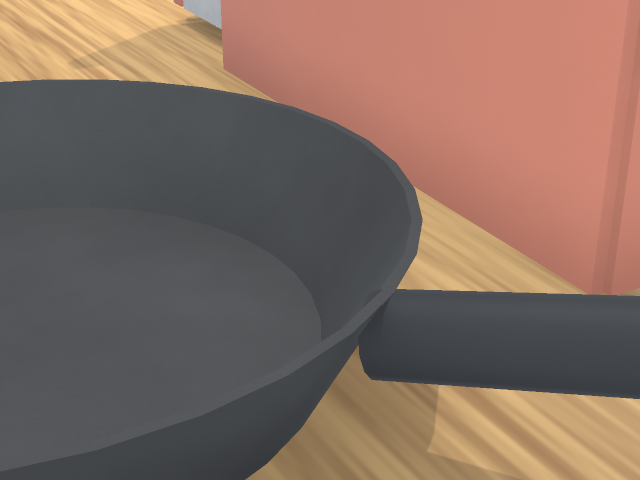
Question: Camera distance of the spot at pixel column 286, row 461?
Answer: 252 millimetres.

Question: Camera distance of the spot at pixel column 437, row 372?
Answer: 228 millimetres.

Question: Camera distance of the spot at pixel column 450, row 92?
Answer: 374 millimetres.

